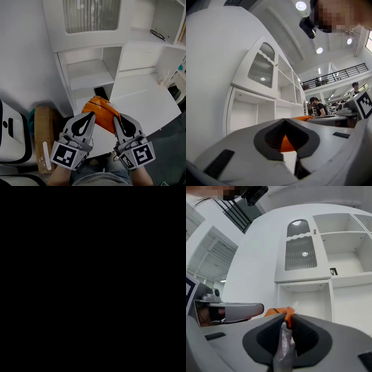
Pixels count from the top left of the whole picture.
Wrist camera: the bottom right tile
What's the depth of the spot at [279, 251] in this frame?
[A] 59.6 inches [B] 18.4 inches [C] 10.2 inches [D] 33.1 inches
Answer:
[B]
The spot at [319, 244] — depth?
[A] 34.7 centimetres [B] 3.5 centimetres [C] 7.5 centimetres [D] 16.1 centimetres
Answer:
[A]
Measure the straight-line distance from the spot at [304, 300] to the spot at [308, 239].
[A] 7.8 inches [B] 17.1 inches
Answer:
[B]
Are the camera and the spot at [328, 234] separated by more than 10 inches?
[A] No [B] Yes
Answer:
[B]
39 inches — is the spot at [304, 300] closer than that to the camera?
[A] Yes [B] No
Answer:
[A]
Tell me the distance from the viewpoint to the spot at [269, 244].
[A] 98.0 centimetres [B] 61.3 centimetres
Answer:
[A]
